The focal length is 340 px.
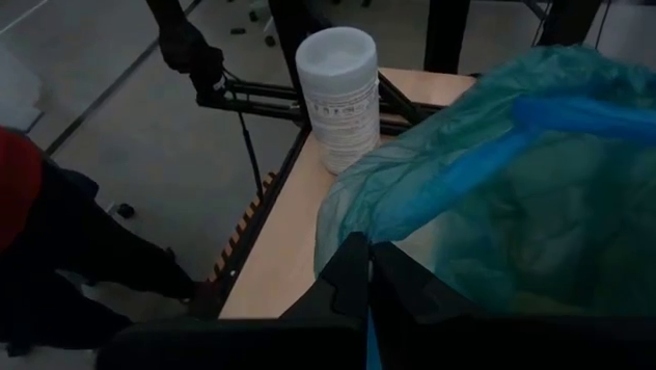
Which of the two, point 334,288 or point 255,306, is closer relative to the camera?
point 334,288

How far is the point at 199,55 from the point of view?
0.695 meters

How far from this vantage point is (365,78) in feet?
1.446

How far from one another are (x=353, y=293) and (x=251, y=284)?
0.490 metres

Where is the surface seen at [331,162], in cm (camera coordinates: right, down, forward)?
(0.7, -3.8, 57.4)

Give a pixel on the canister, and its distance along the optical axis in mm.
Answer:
(339, 94), 444 mm

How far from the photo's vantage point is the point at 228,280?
52.9 centimetres

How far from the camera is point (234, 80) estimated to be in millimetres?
804

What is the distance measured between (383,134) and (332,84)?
21.1 centimetres

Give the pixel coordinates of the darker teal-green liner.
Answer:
(485, 196)

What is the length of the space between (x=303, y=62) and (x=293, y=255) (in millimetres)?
289

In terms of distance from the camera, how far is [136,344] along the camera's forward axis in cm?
3.5

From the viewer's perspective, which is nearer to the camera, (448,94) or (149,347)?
(149,347)

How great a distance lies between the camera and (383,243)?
91mm

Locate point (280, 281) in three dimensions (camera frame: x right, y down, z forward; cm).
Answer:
(-7.2, 14.7, 51.2)

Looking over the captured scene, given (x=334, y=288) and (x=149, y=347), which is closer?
(x=149, y=347)

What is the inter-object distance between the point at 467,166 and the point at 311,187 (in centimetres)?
50.1

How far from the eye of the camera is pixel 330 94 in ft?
1.459

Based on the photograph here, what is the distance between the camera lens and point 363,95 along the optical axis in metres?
0.458
